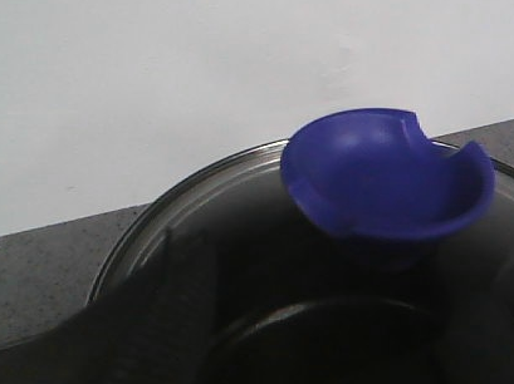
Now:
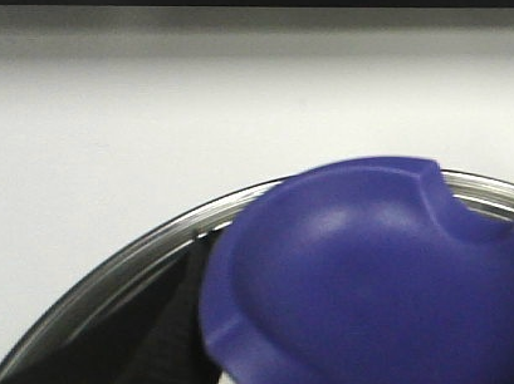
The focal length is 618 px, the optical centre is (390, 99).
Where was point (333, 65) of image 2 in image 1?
out of view
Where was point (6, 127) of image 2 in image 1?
out of view
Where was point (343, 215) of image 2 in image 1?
moved
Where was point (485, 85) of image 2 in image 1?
out of view
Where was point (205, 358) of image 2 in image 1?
on the gripper
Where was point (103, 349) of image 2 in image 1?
on the gripper
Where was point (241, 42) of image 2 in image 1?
out of view
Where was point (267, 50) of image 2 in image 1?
out of view
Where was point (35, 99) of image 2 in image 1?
out of view
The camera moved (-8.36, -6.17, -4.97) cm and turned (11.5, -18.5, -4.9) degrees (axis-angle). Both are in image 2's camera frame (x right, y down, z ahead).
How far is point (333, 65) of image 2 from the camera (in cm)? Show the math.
Same point in image 1: out of view, so can't triangulate
Depth ≈ 41.0 cm
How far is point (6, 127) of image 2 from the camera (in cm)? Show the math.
Same point in image 1: out of view, so can't triangulate
Depth ≈ 38.7 cm
